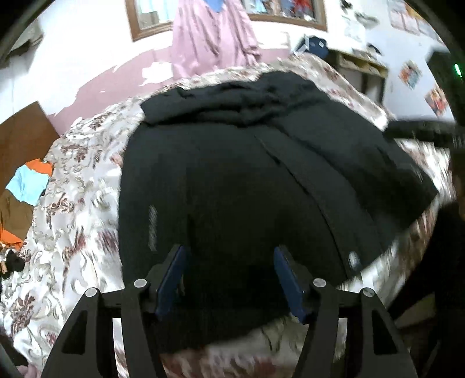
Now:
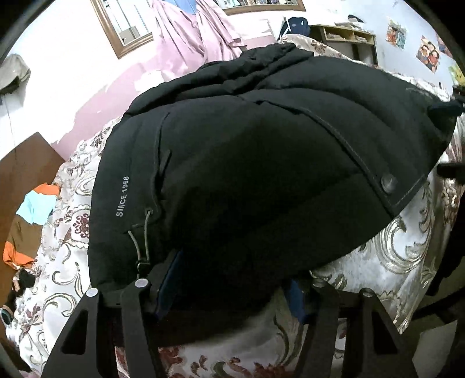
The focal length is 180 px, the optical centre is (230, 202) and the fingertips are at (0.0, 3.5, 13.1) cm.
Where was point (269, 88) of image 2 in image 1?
[283, 133]
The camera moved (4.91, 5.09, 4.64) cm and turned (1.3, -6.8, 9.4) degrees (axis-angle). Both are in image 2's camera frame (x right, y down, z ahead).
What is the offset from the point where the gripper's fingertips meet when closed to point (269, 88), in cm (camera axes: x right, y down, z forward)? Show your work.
In image 1: (283, 133)
Lens distortion: too large to triangulate
Depth: about 25.3 cm
Right of the camera: about 6.7 cm
Down from the camera: about -19.2 cm
Offset = (right, down, depth) - fingertips = (6.7, -19.2, 25.3) - (0.0, 3.5, 13.1) = (6.7, -22.7, 12.2) cm
Would the fingertips close on that exact spot? no
